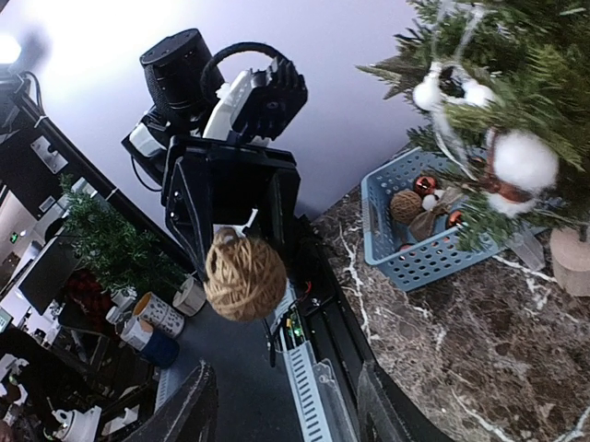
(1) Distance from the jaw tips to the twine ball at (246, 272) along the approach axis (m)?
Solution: 0.081 m.
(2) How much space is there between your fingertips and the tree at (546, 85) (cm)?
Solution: 15.5 cm.
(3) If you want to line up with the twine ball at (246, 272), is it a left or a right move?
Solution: Left.
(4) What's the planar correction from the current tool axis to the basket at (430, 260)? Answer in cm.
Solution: Right by 17.5 cm, then down by 10.9 cm.
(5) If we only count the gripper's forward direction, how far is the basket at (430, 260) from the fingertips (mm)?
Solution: 240 mm.
